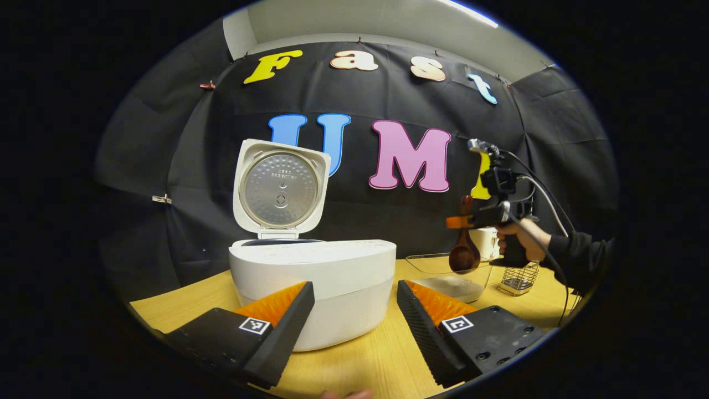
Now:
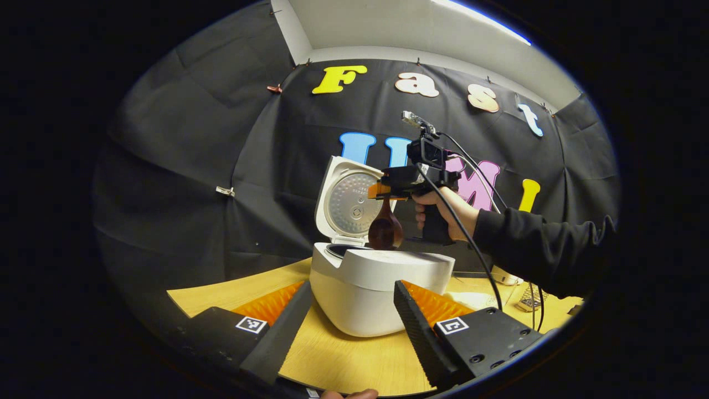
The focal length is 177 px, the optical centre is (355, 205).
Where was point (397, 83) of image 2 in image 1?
[333, 61]
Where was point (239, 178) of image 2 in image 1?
[173, 183]
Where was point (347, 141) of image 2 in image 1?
[276, 124]
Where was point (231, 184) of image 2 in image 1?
[167, 191]
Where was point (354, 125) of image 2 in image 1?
[284, 108]
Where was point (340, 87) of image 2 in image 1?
[272, 73]
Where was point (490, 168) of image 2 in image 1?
[440, 136]
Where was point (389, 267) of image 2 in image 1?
[273, 269]
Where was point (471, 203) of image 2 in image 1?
[423, 176]
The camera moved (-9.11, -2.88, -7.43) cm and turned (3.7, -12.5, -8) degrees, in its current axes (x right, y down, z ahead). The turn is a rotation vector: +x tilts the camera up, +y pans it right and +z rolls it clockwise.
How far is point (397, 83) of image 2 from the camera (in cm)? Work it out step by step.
In image 1: (333, 61)
Lens distortion: too large to triangulate
Estimated depth ≈ 69.6 cm
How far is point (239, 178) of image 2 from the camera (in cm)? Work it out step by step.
In image 1: (173, 183)
Lens distortion: too large to triangulate
Estimated depth ≈ 68.5 cm
